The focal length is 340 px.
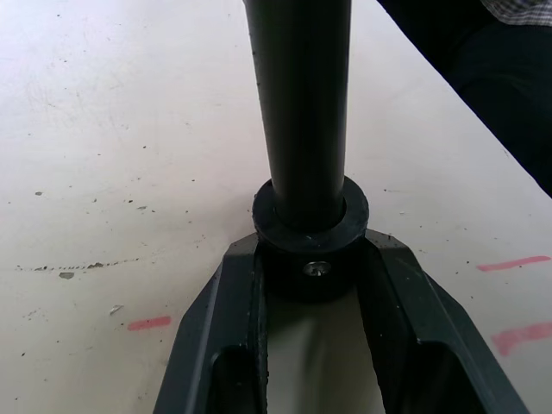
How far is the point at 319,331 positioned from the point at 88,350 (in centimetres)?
6.1

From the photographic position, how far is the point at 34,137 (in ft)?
0.46

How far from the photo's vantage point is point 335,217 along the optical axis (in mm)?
78

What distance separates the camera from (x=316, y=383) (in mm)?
83

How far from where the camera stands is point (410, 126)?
14.4cm

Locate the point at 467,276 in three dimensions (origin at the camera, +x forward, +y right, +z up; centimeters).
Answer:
(10.1, 5.7, -2.1)

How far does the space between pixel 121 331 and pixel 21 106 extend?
12.6 centimetres

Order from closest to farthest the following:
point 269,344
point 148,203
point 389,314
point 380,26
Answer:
point 389,314, point 269,344, point 148,203, point 380,26

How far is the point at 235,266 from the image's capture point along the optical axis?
74 millimetres

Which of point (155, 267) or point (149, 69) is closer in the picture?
point (155, 267)

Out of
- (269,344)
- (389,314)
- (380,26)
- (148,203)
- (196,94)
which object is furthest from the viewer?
(380,26)

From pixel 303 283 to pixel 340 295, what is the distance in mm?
18

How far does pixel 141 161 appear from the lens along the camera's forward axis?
0.421 feet

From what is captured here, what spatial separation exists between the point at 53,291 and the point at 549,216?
162 millimetres

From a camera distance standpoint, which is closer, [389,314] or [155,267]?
[389,314]

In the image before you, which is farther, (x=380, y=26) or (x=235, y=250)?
(x=380, y=26)

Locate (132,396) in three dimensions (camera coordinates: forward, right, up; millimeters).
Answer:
(80, -35, -46)

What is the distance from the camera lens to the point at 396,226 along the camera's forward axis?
112mm

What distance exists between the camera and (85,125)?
0.14m

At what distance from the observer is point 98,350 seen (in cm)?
8.8

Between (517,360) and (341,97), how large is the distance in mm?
81

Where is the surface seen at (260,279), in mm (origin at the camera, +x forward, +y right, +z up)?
(72, -4, -16)
